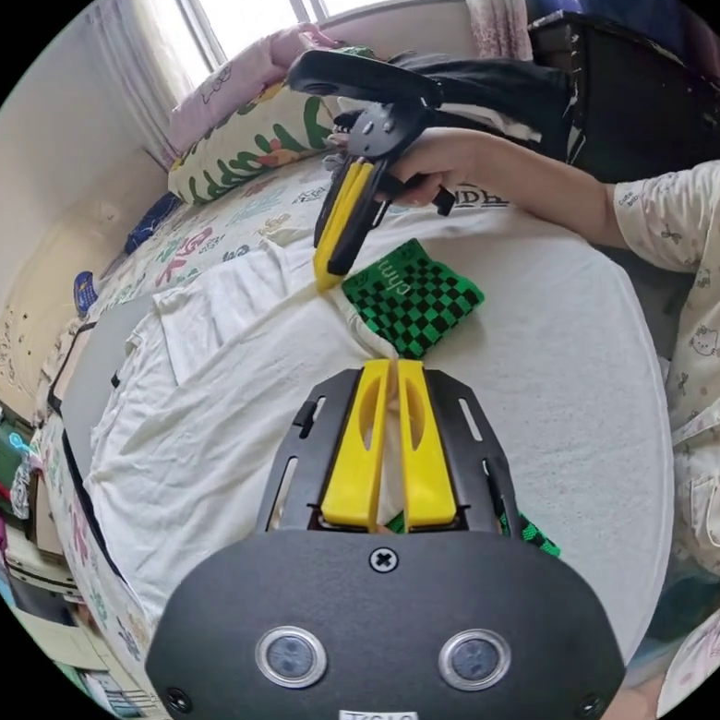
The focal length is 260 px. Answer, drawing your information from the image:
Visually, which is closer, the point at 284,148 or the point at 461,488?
the point at 461,488

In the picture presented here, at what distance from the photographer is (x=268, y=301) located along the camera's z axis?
0.317m

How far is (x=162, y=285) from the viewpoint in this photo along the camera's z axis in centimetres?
58.9

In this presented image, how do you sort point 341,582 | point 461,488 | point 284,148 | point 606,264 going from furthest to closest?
1. point 284,148
2. point 606,264
3. point 461,488
4. point 341,582

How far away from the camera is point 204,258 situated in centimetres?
55.6

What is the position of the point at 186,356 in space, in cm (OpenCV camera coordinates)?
(-26.7, -0.4, 35.1)

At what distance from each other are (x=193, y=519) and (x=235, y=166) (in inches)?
47.48

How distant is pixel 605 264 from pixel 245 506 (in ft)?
1.356

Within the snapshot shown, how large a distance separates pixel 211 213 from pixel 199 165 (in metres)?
0.363

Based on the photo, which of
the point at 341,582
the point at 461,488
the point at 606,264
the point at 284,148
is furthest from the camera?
the point at 284,148

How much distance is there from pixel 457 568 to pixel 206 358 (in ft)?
1.175

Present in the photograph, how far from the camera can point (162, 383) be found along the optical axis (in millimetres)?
348

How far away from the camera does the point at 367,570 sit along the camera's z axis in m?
0.044

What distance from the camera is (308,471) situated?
0.074 meters

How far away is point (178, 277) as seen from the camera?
0.563 meters

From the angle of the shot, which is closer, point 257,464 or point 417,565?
point 417,565

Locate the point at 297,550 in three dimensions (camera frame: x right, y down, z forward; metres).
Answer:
(-0.015, 0.043, 0.049)

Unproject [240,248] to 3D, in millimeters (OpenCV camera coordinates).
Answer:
(-261, -234, 500)

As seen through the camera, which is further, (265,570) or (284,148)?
(284,148)

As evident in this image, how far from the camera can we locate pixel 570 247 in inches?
8.31

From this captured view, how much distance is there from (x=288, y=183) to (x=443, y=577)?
0.892 m

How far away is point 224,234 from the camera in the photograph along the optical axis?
60.4 cm

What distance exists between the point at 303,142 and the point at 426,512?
1.079 meters
